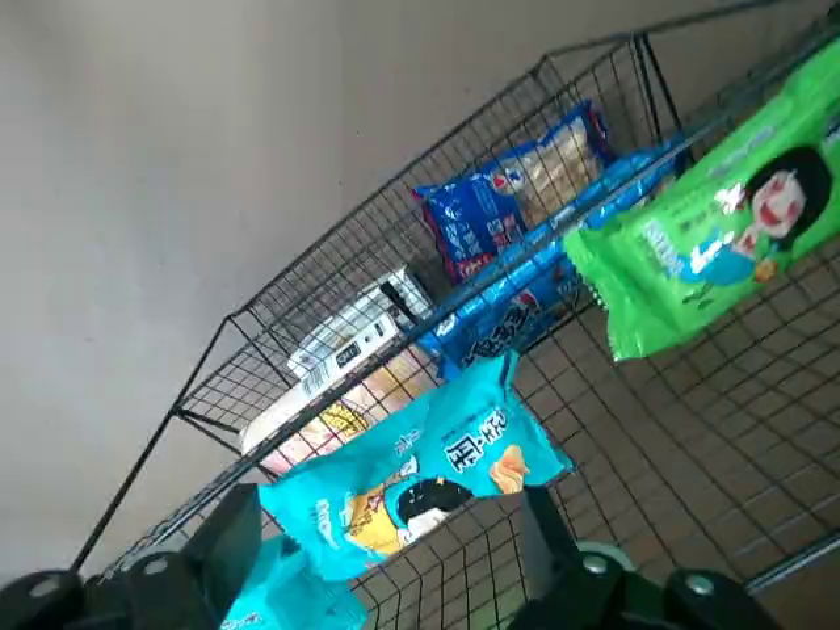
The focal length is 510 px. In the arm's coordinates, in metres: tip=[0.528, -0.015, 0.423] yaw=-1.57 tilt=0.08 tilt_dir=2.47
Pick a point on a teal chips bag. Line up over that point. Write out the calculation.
Teal chips bag: at (421, 479)
Spot straight below the gripper: (405, 438)
Offset right in the picture ~ 0.007 m
Offset up in the picture ~ -0.007 m
Picture right, in the arm's axes = (cos(yaw), sin(yaw)) = (cos(-1.57), sin(-1.57)) = (0.001, -1.000)
Picture up, in the arm's axes = (-sin(yaw), cos(yaw)) = (1.000, 0.001)
Move = offset right * picture right + offset up * picture up = 0.007 * (0.001, -1.000) + (-0.007) * (1.000, 0.001) = (-0.007, -0.007) m
Goal = tip + move = (0.528, -0.015) + (-0.007, -0.007) = (0.521, -0.022) m
Distance to move = sqrt((-0.007)**2 + (-0.007)**2) = 0.010 m
Lined up already (within 0.02 m)? 0.010 < 0.02, so yes
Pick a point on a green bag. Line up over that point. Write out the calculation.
Green bag: at (717, 238)
Spot straight below the gripper: (405, 438)
Offset right in the picture ~ 0.102 m
Offset up in the picture ~ 0.076 m
Picture right, in the arm's axes = (cos(yaw), sin(yaw)) = (cos(-1.57), sin(-1.57)) = (0.001, -1.000)
Picture up, in the arm's axes = (-sin(yaw), cos(yaw)) = (1.000, 0.001)
Move = offset right * picture right + offset up * picture up = 0.102 * (0.001, -1.000) + 0.076 * (1.000, 0.001) = (0.076, -0.102) m
Goal = tip + move = (0.528, -0.015) + (0.076, -0.102) = (0.604, -0.117) m
Distance to move = sqrt(0.076**2 + (-0.102)**2) = 0.127 m
Lined up already (within 0.02 m)? 0.127 >= 0.02, so no
